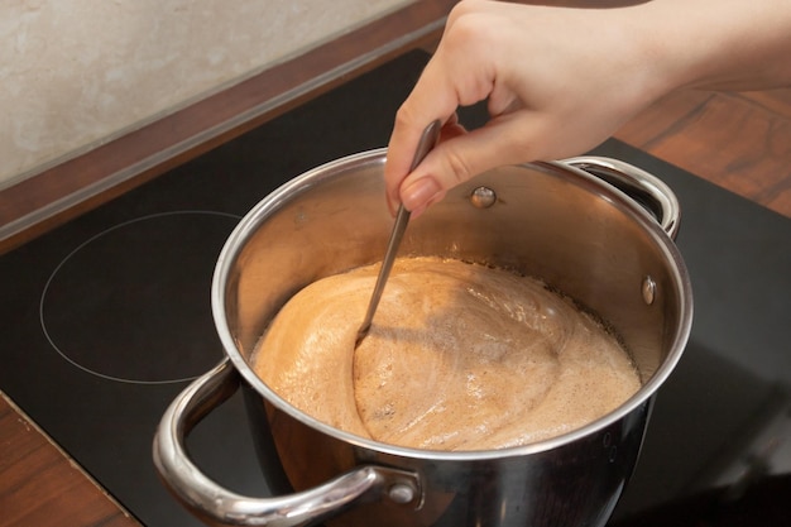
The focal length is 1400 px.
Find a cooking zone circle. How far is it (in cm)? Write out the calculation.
Position in the image: (138, 300)
Opposite edges: (65, 358), (236, 221)
Size in the image = sqrt((236 - 65)^2 + (358 - 221)^2) = 219 px
Physical size: about 12.8 cm
Depth = focal length * physical size / size in the image = 1400 * 12.8 / 219 = 81.8 cm
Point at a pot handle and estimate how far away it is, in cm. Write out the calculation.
Position in the image: (636, 187)
Opposite edges: (569, 158), (680, 216)
Size in the image = sqrt((680 - 569)^2 + (216 - 158)^2) = 125 px
Physical size: about 6.5 cm
Depth = focal length * physical size / size in the image = 1400 * 6.5 / 125 = 72.8 cm
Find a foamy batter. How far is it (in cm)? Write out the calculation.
Position in the image: (444, 357)
Opposite edges: (262, 345), (637, 375)
Size in the image = sqrt((637 - 262)^2 + (375 - 345)^2) = 376 px
Physical size: about 19.1 cm
Depth = focal length * physical size / size in the image = 1400 * 19.1 / 376 = 71.1 cm
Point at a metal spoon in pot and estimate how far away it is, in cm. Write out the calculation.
Position in the image: (397, 231)
Opposite edges: (356, 348), (437, 120)
Size in the image = sqrt((437 - 356)^2 + (348 - 120)^2) = 242 px
Physical size: about 11.0 cm
Depth = focal length * physical size / size in the image = 1400 * 11.0 / 242 = 63.6 cm
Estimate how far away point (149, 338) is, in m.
0.792
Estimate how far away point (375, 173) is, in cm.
73.3
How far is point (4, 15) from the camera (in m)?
0.806
